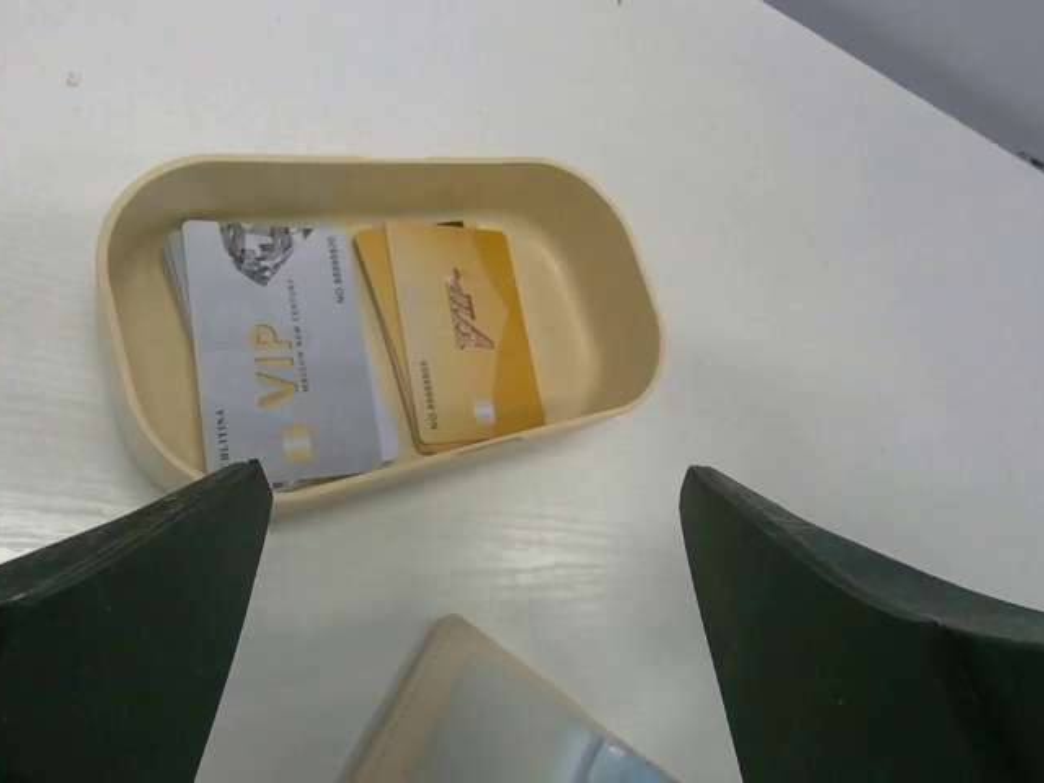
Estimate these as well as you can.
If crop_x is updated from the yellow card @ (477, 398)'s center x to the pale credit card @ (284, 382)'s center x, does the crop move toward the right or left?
Left
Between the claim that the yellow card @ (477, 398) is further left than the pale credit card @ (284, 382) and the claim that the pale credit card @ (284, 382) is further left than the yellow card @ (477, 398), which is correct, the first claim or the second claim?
The second claim
